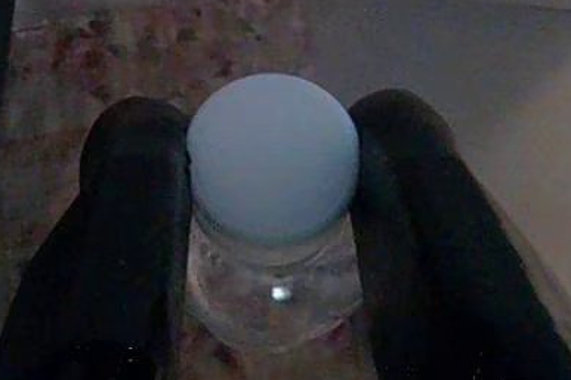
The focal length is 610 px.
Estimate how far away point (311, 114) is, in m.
0.086
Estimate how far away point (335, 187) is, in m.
0.094
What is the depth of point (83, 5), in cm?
72.8
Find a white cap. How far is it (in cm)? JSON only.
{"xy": [272, 141], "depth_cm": 8.8}
